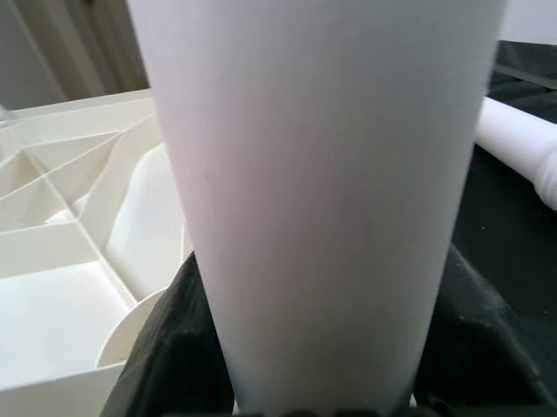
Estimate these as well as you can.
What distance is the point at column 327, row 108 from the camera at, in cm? Approximately 4.3 cm.
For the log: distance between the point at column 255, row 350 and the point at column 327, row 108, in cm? Approximately 3.9 cm.
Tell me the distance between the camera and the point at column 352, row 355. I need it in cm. Approximately 5.4 cm.
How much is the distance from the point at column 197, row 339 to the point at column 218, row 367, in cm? Approximately 0.9 cm.
